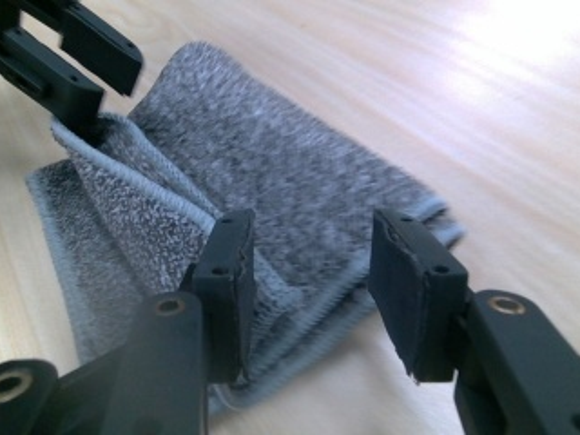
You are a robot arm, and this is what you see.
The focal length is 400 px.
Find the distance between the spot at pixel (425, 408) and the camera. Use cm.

12.1 cm

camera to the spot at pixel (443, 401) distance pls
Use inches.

4.8 in

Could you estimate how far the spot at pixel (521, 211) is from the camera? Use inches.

6.2 in

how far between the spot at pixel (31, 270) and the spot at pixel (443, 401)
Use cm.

17.4 cm

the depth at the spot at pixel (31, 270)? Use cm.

17.3 cm

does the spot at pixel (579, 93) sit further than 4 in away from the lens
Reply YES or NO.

YES

